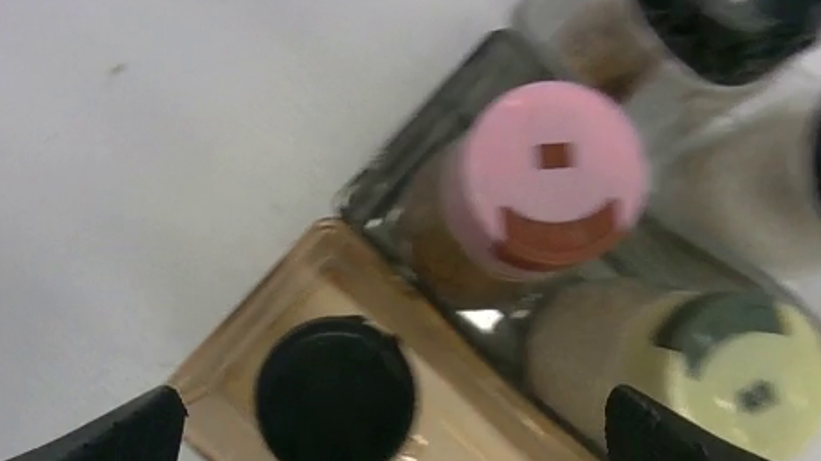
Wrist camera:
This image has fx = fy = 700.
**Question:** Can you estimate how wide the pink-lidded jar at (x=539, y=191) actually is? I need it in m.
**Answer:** It measures about 0.043 m.

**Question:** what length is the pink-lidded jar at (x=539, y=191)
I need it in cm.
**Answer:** I make the pink-lidded jar at (x=539, y=191) about 7.7 cm.

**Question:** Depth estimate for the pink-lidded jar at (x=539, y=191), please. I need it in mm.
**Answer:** I'd estimate 174 mm.

